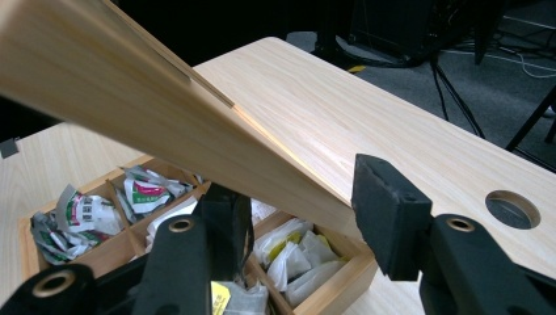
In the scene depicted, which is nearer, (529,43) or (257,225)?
(257,225)

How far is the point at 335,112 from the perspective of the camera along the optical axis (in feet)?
1.458

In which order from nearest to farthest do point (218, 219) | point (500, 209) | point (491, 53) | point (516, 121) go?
point (218, 219) < point (500, 209) < point (516, 121) < point (491, 53)

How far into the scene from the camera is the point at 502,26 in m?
1.815

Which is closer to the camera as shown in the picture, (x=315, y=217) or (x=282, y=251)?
(x=315, y=217)

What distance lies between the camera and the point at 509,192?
1.065 ft

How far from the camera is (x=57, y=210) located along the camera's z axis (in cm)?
24.8

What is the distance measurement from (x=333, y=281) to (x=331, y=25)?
1.559 m

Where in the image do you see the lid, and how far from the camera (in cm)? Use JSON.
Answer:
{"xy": [131, 99], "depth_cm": 4.4}

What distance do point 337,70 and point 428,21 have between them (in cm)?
125.0

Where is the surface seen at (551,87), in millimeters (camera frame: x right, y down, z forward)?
(1377, -351, 1425)

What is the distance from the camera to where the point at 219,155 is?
0.061 metres

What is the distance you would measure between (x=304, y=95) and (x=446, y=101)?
48.79 inches

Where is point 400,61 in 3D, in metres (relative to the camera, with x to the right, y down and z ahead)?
(0.716, -0.558, 1.649)

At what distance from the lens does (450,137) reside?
1.283 ft

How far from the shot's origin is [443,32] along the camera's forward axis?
1.655 m

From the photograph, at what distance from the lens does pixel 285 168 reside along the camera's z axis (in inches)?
2.95
